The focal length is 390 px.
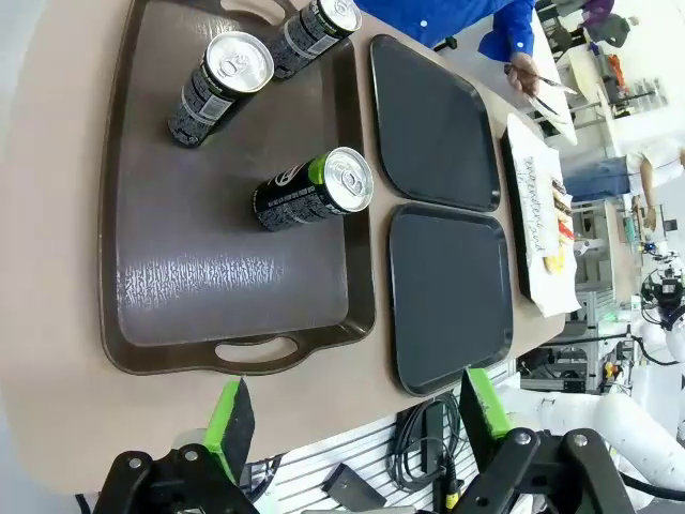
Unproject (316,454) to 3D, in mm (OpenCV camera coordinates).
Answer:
(-43, 315, 582)

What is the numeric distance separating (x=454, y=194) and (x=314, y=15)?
39.0cm

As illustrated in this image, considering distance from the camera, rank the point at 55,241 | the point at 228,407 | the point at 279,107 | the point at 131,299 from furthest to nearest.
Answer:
the point at 279,107, the point at 131,299, the point at 55,241, the point at 228,407

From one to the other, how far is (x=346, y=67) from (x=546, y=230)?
0.567 m

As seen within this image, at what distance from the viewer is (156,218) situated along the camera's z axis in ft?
1.040

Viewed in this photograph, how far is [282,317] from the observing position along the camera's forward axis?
15.41 inches

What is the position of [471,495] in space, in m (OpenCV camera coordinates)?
(0.028, 0.051, 0.070)

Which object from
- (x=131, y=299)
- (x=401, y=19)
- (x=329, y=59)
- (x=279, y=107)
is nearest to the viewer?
(x=131, y=299)

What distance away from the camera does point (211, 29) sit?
0.357 m

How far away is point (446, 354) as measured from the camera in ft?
1.870

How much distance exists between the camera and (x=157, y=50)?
1.047 ft

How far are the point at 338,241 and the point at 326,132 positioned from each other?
5.25 inches

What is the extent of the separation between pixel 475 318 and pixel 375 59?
44.7 cm

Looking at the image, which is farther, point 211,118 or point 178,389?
point 178,389

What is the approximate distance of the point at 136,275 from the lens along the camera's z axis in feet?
0.991

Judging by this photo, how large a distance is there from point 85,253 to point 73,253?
0.011 meters

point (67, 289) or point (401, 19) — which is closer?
point (67, 289)

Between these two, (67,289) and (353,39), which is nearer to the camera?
(67,289)

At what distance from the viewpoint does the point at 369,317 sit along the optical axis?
1.453 feet

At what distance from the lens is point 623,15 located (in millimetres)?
2486

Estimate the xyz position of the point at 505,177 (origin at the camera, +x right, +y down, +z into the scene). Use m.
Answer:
(0.345, -0.179, 0.758)

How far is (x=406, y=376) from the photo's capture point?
506 mm

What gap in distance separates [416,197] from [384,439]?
45.0 centimetres
